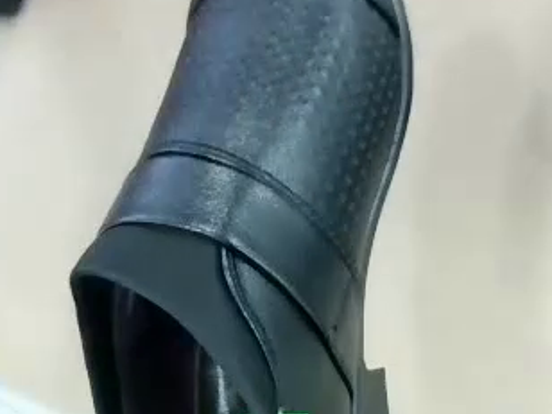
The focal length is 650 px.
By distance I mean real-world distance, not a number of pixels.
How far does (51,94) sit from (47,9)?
89 millimetres

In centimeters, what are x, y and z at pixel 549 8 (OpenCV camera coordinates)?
(20.4, -15.3, 44.7)

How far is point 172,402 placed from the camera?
0.169 metres

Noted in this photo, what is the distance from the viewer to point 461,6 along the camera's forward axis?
1.536 feet

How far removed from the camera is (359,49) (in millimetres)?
173

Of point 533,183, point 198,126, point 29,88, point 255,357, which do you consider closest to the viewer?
point 255,357

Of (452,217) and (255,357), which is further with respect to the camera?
(452,217)

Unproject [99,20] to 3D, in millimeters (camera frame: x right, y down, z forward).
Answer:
(-159, -173, 568)

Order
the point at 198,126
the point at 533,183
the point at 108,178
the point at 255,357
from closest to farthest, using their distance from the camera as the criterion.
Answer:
the point at 255,357 < the point at 198,126 < the point at 533,183 < the point at 108,178

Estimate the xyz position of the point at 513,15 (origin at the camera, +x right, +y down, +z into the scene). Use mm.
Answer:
(177, -146, 455)

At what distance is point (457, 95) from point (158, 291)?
374 millimetres

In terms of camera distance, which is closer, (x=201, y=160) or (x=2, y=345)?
(x=201, y=160)

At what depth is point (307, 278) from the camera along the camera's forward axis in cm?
15.0

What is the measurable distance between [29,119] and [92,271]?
0.488m

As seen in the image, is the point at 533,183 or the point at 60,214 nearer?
the point at 533,183

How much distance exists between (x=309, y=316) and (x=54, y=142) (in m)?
0.479

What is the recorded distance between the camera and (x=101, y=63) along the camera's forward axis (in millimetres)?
562

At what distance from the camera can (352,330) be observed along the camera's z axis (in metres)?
0.161

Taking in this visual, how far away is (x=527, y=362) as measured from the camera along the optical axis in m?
0.429

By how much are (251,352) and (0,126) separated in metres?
0.537

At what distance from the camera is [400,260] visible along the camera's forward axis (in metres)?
0.465

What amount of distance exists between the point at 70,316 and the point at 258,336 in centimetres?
45.1

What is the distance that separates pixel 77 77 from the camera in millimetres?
569
